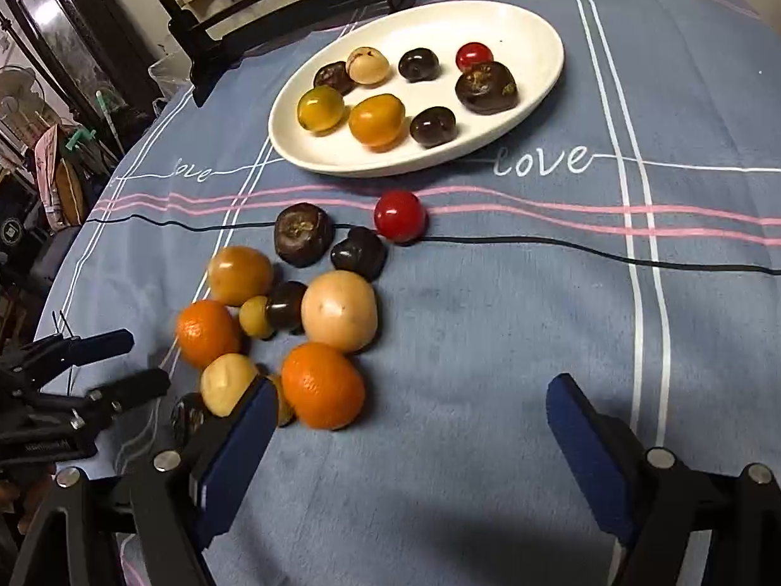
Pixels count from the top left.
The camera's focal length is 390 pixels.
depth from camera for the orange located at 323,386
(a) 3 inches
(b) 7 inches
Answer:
(b) 7 inches
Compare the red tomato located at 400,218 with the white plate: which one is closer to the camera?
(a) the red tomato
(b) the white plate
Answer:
(a) the red tomato
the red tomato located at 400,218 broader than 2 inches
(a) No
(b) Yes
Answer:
(a) No
